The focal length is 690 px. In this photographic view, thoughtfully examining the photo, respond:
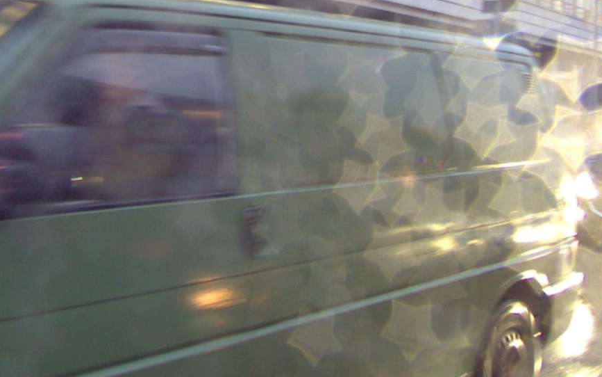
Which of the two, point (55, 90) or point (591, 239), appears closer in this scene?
point (55, 90)

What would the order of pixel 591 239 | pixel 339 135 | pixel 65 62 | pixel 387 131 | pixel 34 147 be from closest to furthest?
pixel 65 62
pixel 339 135
pixel 387 131
pixel 34 147
pixel 591 239

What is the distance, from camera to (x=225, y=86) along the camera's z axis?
2451mm

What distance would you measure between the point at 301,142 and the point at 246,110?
0.75 ft

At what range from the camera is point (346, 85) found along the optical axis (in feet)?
8.71

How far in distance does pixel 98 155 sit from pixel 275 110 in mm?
678

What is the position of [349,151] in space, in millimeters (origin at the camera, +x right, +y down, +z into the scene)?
(170, -133, 2632)

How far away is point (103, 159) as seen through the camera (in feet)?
8.00

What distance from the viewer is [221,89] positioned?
2.42 meters

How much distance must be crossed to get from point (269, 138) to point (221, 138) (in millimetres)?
275

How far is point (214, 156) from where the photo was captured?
240 cm

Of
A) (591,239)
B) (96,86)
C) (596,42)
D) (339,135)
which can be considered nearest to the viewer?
(96,86)

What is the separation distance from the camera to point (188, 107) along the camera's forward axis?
2.47 m

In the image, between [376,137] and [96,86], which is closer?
[96,86]

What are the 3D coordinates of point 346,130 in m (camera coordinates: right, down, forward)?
(0.16, -0.21, 2.63)

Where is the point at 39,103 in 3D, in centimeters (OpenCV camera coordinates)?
(-65, -20, 162)

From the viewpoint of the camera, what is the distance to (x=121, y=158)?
2338 millimetres

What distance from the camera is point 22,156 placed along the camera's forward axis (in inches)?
128

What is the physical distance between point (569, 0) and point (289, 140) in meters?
32.8

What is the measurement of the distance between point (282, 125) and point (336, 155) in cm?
39

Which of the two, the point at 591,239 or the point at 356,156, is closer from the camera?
the point at 356,156

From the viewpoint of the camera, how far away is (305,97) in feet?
8.13

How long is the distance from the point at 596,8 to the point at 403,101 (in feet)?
117
